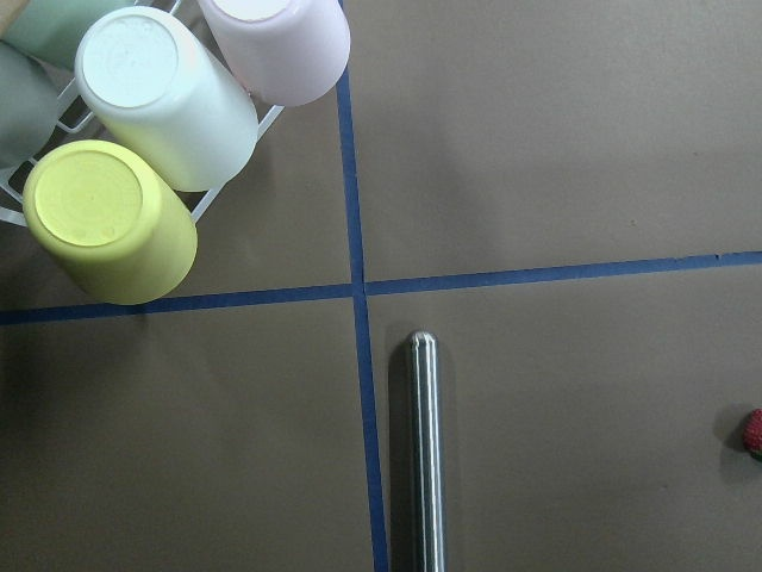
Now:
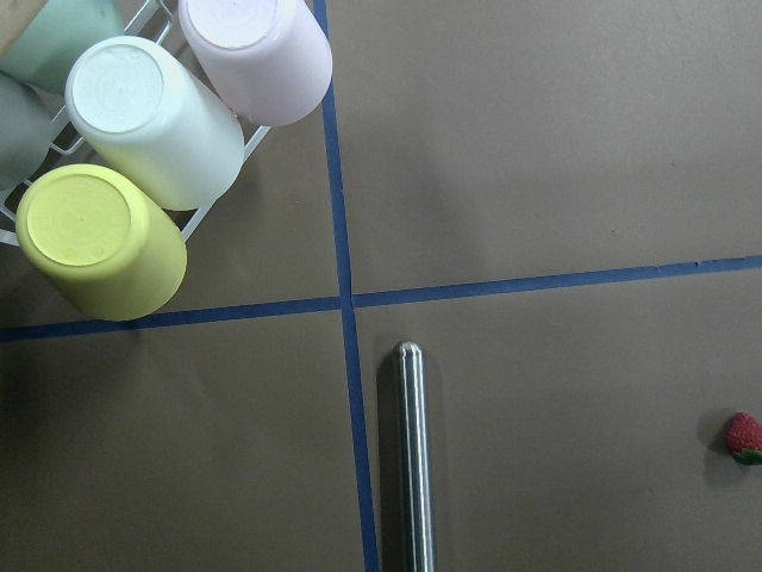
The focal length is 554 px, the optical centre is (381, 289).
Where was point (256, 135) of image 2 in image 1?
[269, 115]
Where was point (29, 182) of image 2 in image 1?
[34, 161]
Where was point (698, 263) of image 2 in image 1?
[718, 256]
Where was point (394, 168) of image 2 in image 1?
[409, 153]
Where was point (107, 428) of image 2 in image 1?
[112, 414]
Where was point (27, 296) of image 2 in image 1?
[31, 278]
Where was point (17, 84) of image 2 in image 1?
[22, 56]
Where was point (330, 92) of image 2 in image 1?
[346, 72]
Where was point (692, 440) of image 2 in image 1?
[708, 436]
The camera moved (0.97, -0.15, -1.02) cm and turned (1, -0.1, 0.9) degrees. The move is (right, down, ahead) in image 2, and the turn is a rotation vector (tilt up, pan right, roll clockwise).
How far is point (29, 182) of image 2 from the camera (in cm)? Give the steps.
Match in image 1: (34, 161)
Lens distortion: small
Without the rotation = (34, 161) rotated by (-1, 0.1, -0.9) degrees = (35, 177)
Shift in x = 35 - 29 = 6 px, too small to triangulate
Estimated depth ≈ 39.3 cm
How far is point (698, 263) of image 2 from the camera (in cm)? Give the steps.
Match in image 1: (718, 256)
Lens distortion: small
Without the rotation = (718, 256) rotated by (-1, 0.1, -0.9) degrees = (719, 260)
Shift in x = 719 - 698 = 21 px
Pixels from centre = 719 - 381 = 338 px
Depth = (focal length · move right - pixels from centre · move ahead) / shift = (554 · 0.97 - 338 · (-1.02)) / 21 = (537.38 - (-344.76)) / 21 = 882.14 / 21 = 42.0 cm
